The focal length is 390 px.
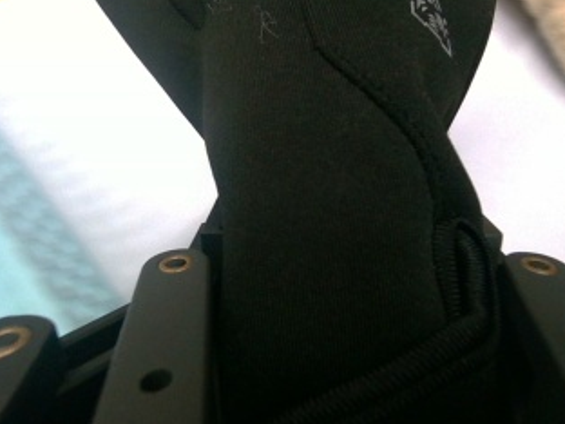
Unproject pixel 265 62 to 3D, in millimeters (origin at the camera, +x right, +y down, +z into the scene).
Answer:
(-3, -30, 80)

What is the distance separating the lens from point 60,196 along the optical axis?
0.22m

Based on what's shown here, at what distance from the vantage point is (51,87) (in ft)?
0.82

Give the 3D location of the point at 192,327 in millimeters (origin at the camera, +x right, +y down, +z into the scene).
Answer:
(-14, 18, 62)

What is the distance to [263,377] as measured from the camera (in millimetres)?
67

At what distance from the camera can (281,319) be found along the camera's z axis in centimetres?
6.8

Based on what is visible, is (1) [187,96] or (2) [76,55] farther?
(2) [76,55]

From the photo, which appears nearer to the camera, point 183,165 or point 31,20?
point 183,165

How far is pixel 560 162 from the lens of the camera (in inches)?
7.97

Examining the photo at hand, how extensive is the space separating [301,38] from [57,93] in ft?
0.73

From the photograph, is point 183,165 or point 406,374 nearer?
point 406,374

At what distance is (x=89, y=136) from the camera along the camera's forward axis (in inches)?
9.26

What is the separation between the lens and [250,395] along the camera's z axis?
6.7 centimetres

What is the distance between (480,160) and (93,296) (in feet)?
0.70

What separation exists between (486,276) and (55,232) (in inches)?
8.41

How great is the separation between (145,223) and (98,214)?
0.03 m

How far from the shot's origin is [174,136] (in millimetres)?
230

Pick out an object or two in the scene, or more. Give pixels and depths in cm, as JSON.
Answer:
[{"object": "black glove", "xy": [334, 192], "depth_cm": 7.2}]
